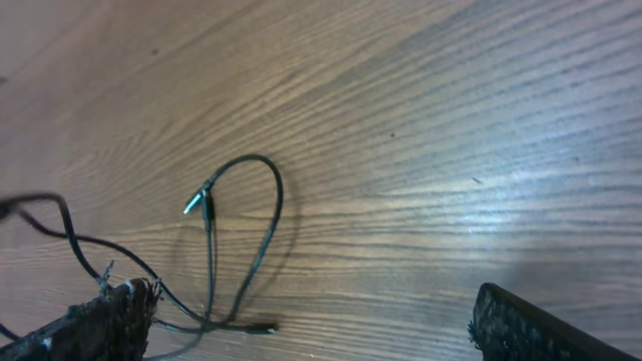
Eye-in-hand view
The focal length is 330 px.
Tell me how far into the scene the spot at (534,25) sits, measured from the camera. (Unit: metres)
0.195 metres
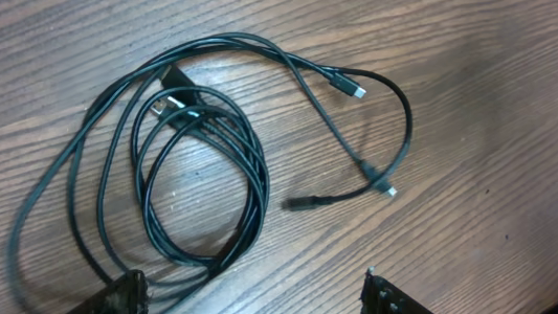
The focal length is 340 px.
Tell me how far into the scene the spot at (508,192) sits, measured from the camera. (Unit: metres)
0.375 metres
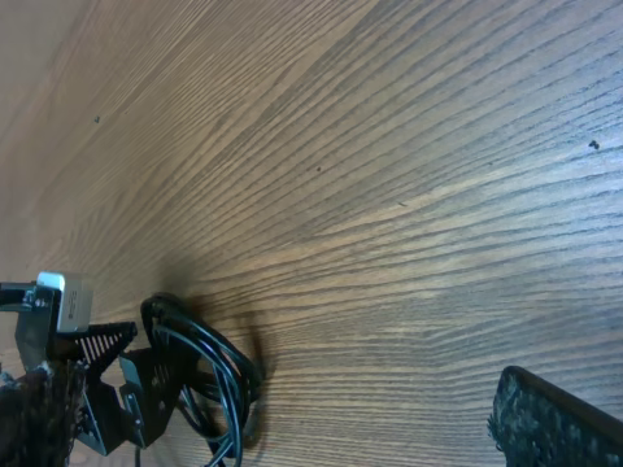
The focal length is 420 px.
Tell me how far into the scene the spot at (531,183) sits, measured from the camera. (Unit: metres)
0.201 metres
